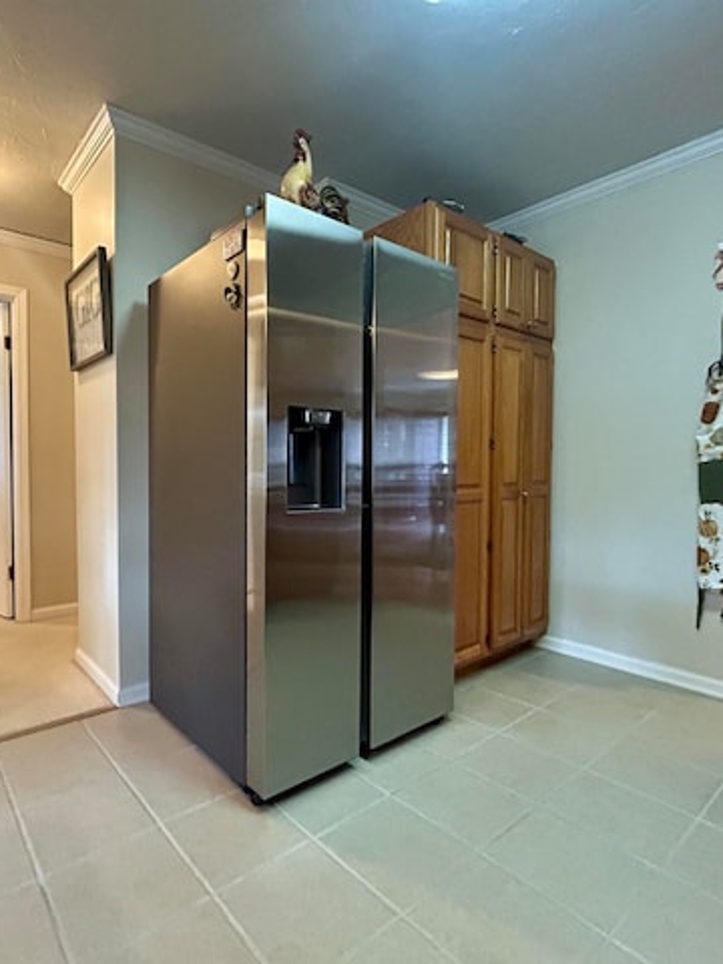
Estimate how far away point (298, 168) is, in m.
1.914
